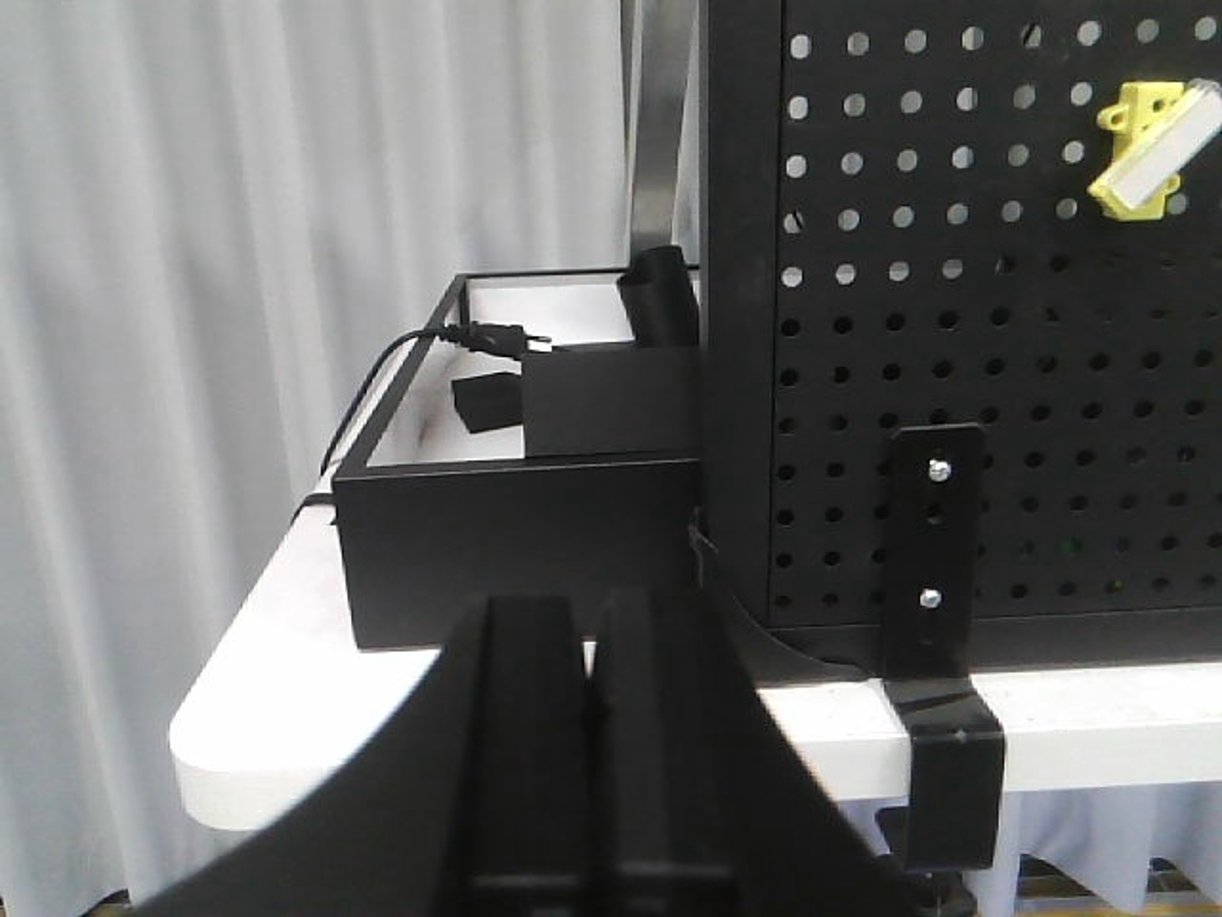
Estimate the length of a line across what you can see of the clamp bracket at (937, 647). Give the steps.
Real size ≈ 14.7 cm
Endpoints: (923, 429), (953, 871)
Size in the image = sqrt((953 - 923)^2 + (871 - 429)^2) = 443 px
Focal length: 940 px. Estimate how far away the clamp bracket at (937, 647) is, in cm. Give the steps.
Depth = focal length * real size / size in the image = 940 * 14.7 / 443 = 31.2 cm
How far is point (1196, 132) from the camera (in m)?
0.258
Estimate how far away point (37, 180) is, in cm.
98.5
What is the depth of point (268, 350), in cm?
109.4
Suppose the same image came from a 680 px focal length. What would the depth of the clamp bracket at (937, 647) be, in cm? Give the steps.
Depth = focal length * real size / size in the image = 680 * 14.7 / 443 = 22.6 cm
